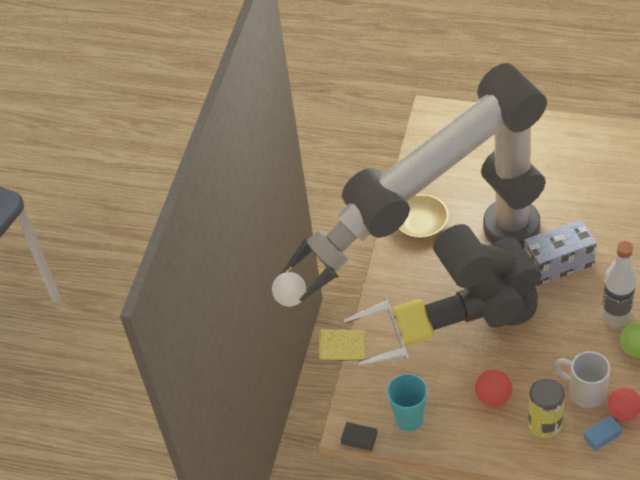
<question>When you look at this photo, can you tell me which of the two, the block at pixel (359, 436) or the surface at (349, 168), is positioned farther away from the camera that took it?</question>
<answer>From the camera's viewpoint, the farther of the block at pixel (359, 436) and the surface at (349, 168) is the surface at (349, 168).</answer>
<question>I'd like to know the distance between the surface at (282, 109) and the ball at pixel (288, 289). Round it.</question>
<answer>The distance from the surface at (282, 109) to the ball at pixel (288, 289) is 0.8 m.</answer>
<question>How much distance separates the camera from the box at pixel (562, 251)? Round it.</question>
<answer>The box at pixel (562, 251) is at a depth of 2.9 m.</answer>
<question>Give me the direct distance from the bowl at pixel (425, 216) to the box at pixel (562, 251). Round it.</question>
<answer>The Euclidean distance from the bowl at pixel (425, 216) to the box at pixel (562, 251) measures 0.3 m.</answer>
